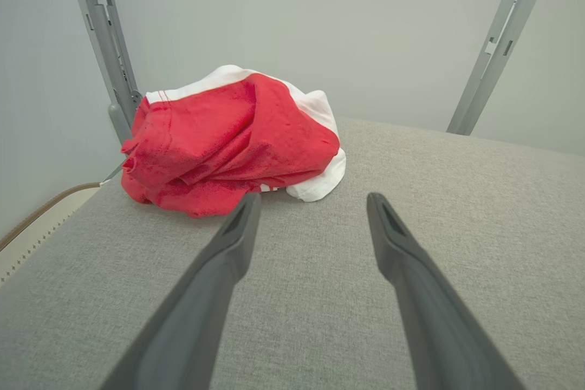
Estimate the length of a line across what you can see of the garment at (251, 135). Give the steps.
Physical span ≈ 18.4 cm
Opposite edges: (127, 154), (334, 123)
Apparent span = sqrt((334 - 127)^2 + (154 - 123)^2) = 209 px
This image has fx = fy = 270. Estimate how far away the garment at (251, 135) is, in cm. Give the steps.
Depth = focal length * physical span / apparent span = 270 * 18.4 / 209 = 23.8 cm
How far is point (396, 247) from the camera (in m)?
0.08
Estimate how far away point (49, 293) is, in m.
0.20
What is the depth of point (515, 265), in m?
0.25
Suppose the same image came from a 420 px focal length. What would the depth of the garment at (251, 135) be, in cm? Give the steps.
Depth = focal length * physical span / apparent span = 420 * 18.4 / 209 = 37.0 cm
